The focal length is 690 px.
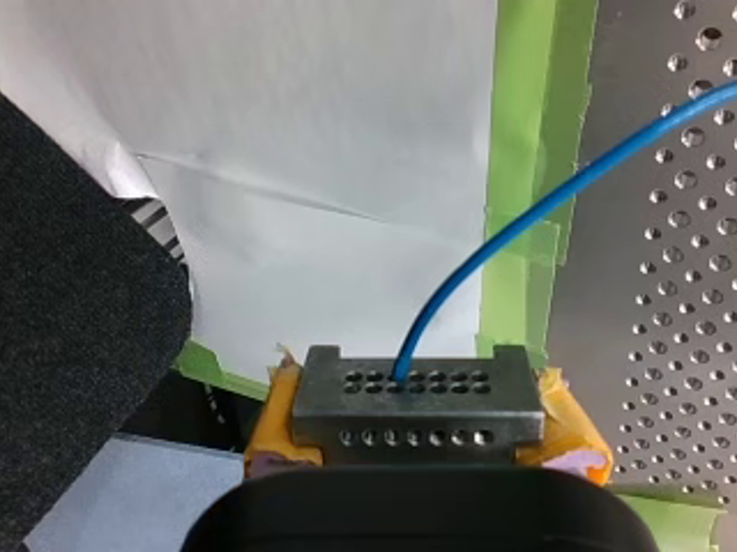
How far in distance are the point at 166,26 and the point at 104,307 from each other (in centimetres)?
20.6

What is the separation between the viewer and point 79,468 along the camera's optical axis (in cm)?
47.5

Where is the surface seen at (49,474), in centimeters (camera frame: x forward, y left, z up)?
(46.1, 20.7, -13.0)

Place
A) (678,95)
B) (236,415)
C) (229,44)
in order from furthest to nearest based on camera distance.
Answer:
(236,415), (229,44), (678,95)

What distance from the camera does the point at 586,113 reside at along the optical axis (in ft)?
0.964

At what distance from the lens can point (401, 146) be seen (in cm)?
35.9

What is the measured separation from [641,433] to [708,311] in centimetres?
10.4

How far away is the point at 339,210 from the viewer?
1.363 feet

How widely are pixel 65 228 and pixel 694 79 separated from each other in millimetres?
415

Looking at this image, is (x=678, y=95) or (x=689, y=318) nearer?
(x=678, y=95)

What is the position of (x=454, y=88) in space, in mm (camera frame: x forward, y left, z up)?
(320, -40, 86)

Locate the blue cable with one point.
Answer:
(565,192)

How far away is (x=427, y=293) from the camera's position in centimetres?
41.1

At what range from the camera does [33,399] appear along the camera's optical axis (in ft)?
1.509

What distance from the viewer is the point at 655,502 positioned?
428 millimetres

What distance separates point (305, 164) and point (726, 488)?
310mm

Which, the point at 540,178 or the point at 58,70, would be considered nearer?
the point at 540,178

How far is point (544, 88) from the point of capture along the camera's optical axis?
296 mm
